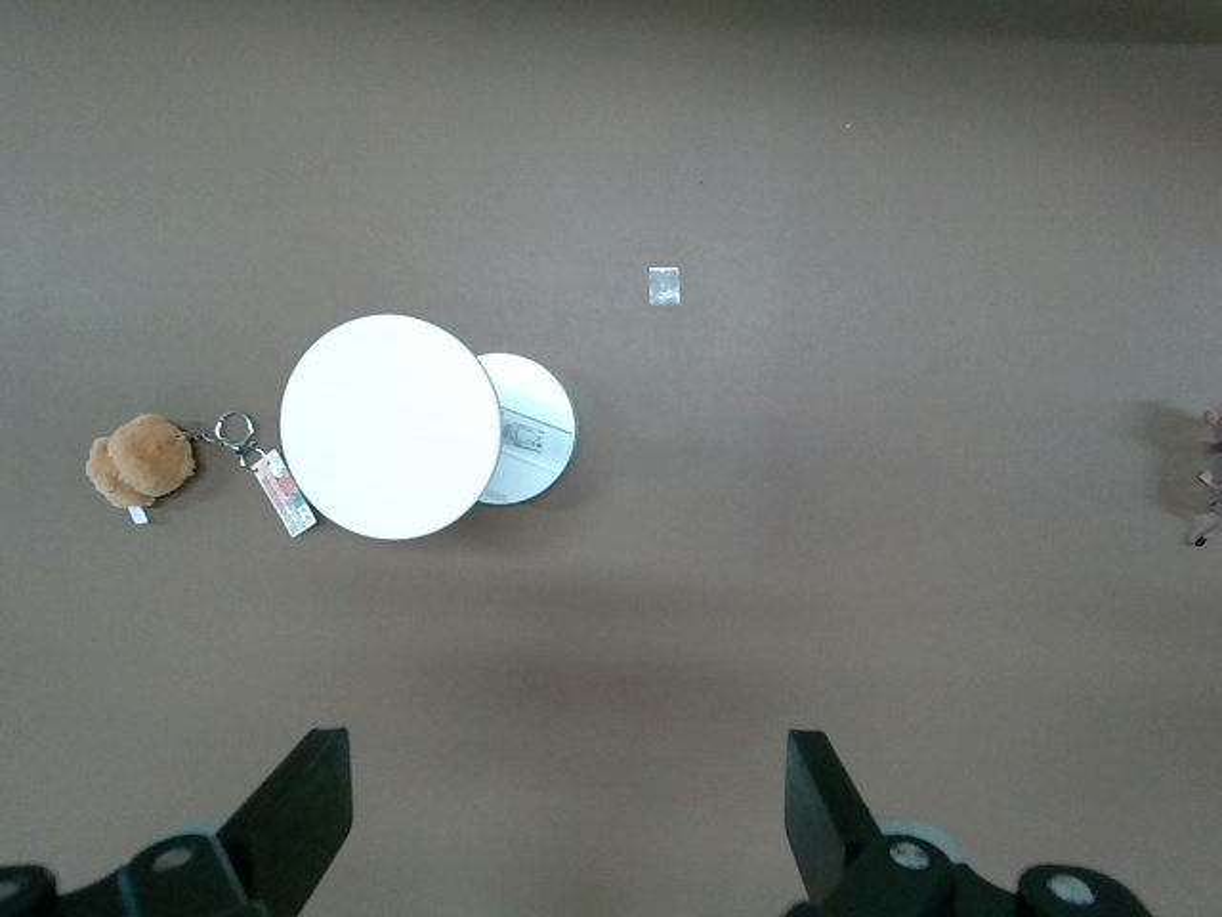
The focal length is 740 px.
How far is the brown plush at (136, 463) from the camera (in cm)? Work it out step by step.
Real size ≈ 7.5 cm
Endpoints: (98, 488), (183, 434)
Apparent size = √((183 - 98)² + (488 - 434)²) = 101 px
Depth = focal length · real size / apparent size = 740 · 7.5 / 101 = 55.0 cm
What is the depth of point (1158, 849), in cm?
62.7
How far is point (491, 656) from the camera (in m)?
0.618
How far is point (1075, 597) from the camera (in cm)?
61.3
